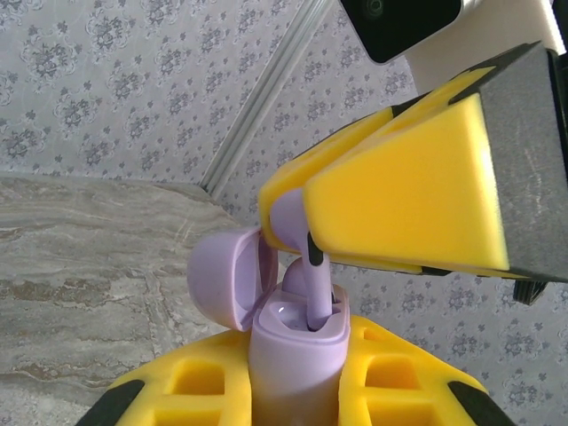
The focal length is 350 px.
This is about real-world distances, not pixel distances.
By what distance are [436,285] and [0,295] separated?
25.75 inches

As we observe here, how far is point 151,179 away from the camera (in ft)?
2.436

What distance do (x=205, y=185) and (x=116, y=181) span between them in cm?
27.3

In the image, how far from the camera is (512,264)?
0.224 ft

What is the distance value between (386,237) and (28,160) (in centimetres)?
61.4

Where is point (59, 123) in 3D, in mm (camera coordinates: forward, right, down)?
(521, -345, -136)

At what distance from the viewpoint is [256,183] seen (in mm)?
847

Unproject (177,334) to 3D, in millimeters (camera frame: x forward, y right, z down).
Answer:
(415, -132, 144)

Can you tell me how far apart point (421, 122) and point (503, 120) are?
1.8cm

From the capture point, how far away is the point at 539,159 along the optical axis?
0.252ft

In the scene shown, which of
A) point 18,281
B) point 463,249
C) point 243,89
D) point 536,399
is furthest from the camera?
point 243,89

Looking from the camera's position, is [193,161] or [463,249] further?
[193,161]

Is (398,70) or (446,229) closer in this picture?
(446,229)

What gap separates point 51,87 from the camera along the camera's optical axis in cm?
48.2

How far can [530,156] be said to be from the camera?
75 mm

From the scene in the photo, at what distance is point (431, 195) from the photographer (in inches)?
2.67

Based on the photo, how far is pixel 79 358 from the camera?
0.323 metres

